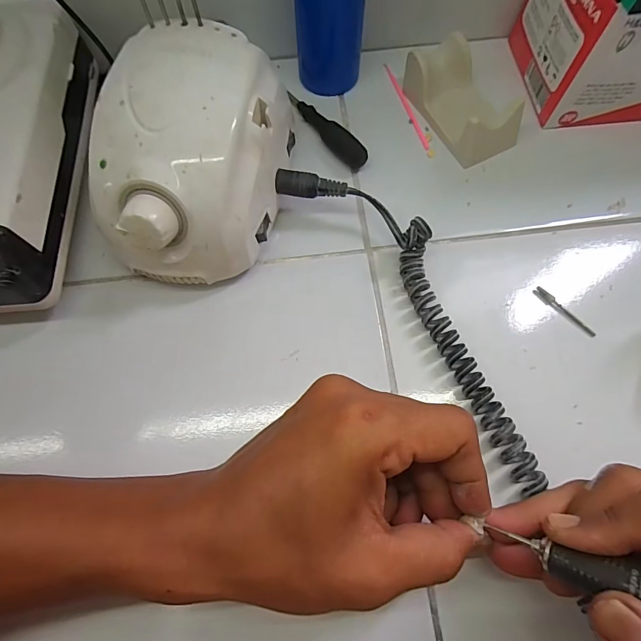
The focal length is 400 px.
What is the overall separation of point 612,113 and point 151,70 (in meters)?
0.318

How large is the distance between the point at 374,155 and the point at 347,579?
27.7 cm

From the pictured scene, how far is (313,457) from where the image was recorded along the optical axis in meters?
0.154

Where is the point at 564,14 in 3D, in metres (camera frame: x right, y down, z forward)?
(0.161, -0.203, 0.262)

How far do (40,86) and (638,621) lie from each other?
38.7 centimetres

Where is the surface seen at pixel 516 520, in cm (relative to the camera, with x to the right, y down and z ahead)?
(9.1, 9.3, 18.3)

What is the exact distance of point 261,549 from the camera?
151mm

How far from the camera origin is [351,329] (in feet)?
0.840

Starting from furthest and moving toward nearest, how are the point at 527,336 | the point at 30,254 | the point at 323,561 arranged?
the point at 527,336, the point at 30,254, the point at 323,561

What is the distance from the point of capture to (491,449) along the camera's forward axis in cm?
22.5

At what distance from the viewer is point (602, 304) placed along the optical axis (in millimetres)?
254

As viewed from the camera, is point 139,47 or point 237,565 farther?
point 139,47

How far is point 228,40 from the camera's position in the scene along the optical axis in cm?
23.1

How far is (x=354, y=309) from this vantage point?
0.854 ft

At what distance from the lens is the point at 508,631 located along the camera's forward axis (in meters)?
0.194

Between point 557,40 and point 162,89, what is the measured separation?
264 mm

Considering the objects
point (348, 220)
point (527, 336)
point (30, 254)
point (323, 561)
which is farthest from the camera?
point (348, 220)

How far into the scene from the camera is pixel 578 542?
153 mm

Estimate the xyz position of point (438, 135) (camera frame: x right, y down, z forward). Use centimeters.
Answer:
(9.1, -14.3, 30.6)

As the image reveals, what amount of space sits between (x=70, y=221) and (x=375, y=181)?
216 millimetres

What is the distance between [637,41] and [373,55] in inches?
7.23

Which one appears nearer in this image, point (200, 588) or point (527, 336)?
point (200, 588)

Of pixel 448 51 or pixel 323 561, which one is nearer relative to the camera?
pixel 323 561
